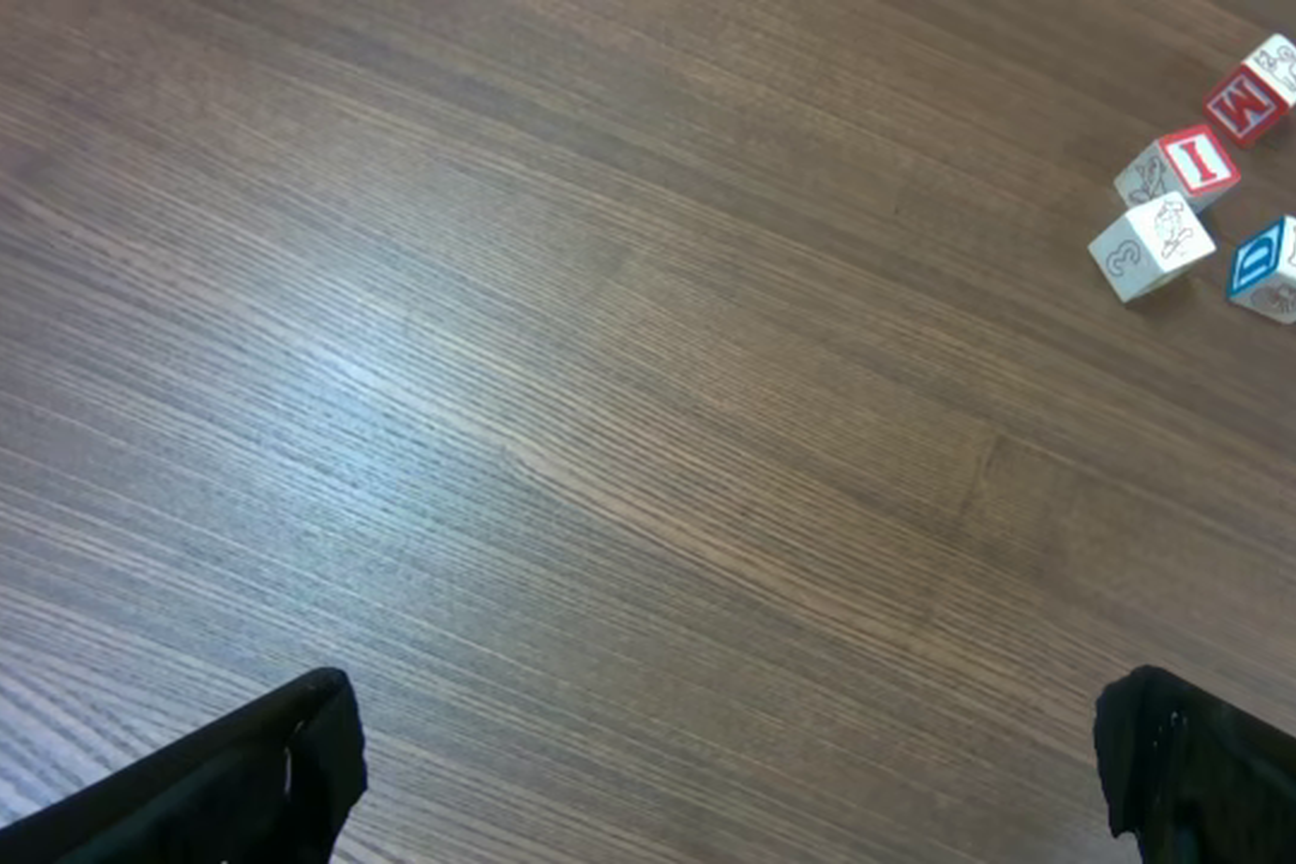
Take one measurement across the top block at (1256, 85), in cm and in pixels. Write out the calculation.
True span ≈ 3.0 cm
Edge pixels: (1238, 67), (1285, 114)
Span in the image = sqrt((1285 - 1238)^2 + (114 - 67)^2) = 66 px
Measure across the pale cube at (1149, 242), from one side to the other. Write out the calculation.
True span ≈ 3.2 cm
Edge pixels: (1129, 212), (1173, 278)
Span in the image = sqrt((1173 - 1129)^2 + (278 - 212)^2) = 79 px
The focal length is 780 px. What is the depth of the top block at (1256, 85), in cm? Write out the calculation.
Depth = focal length * true span / span in the image = 780 * 3.0 / 66 = 35.5 cm
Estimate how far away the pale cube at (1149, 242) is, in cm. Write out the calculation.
Depth = focal length * true span / span in the image = 780 * 3.2 / 79 = 31.6 cm
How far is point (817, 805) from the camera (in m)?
0.26
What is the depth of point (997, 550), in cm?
29.4
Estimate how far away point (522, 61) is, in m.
0.32
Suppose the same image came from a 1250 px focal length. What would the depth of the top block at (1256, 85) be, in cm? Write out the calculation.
Depth = focal length * true span / span in the image = 1250 * 3.0 / 66 = 56.8 cm
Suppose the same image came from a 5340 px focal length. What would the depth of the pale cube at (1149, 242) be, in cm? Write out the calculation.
Depth = focal length * true span / span in the image = 5340 * 3.2 / 79 = 216.3 cm
